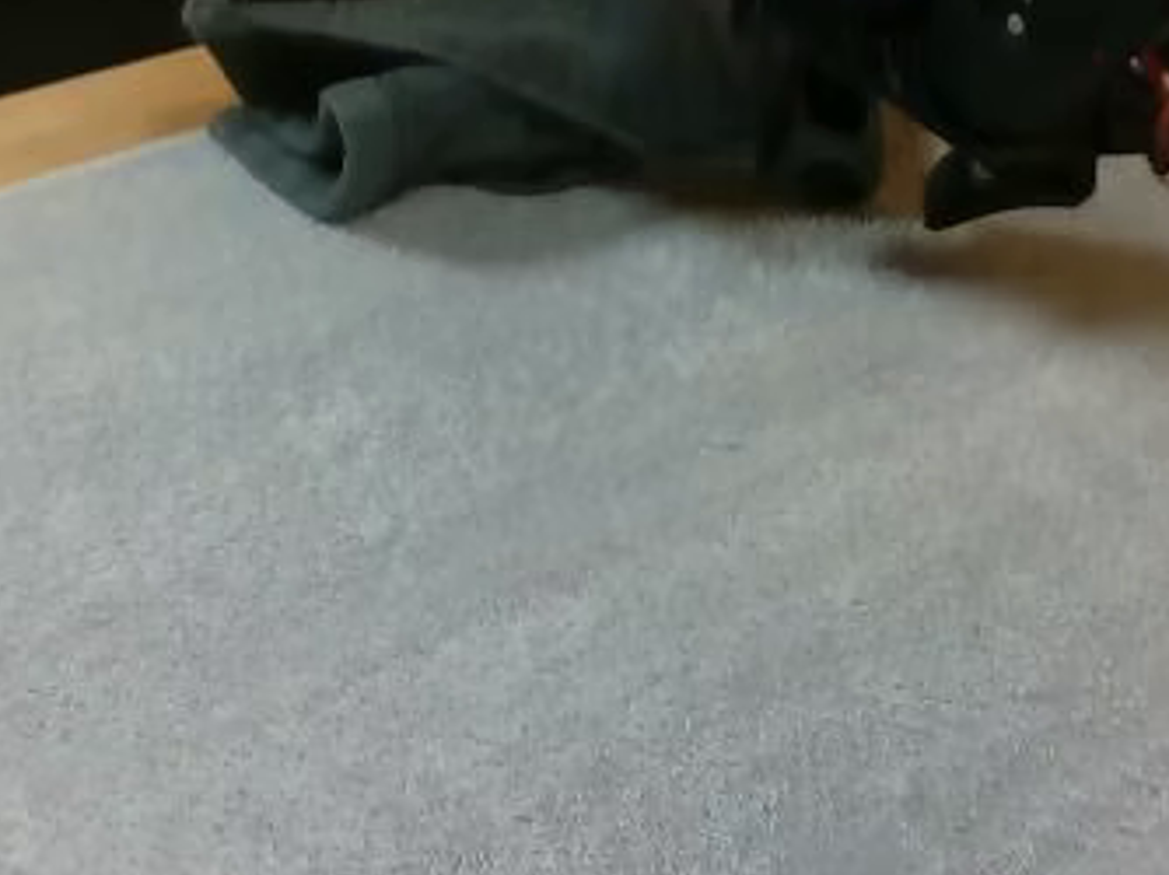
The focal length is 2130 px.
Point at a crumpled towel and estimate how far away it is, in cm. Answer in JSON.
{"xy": [530, 78], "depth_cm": 65.2}
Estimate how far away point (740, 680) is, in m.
0.551
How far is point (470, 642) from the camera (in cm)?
54.7
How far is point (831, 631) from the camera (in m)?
0.567
